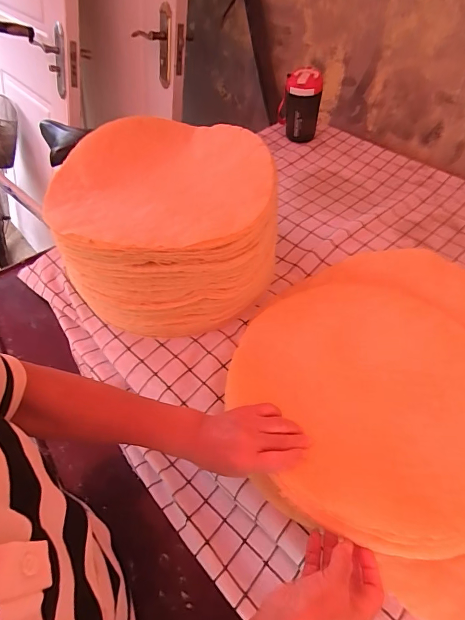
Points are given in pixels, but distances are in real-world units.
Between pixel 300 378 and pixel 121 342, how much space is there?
0.293m

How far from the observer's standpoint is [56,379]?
394 millimetres

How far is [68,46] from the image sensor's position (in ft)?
3.533

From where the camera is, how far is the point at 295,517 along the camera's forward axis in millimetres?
428

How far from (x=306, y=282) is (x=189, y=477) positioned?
369 mm

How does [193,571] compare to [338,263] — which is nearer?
[193,571]

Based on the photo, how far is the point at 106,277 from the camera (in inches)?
20.16

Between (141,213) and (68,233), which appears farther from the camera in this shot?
(141,213)

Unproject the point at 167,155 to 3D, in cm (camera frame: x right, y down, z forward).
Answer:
(-10.9, -26.1, 61.2)

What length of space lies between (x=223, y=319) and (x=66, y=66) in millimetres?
1048

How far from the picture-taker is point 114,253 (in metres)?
0.474

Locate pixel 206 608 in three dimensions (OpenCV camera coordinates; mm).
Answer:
(-30, 341, 415)

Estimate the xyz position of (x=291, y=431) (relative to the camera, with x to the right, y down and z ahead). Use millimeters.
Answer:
(69, 141, 423)

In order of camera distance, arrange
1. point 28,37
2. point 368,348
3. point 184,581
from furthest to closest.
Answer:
point 28,37 → point 368,348 → point 184,581

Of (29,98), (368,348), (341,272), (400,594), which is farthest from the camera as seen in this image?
(29,98)

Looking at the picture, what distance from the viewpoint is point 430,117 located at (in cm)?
88.9

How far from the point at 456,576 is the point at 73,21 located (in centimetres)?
147.0

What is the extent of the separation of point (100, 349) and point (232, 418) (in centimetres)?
29.6

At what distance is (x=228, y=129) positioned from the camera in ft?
2.113

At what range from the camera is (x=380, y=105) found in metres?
0.964

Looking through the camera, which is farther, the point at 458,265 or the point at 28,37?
the point at 28,37

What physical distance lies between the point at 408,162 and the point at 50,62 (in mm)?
1087

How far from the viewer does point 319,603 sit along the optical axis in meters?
0.301
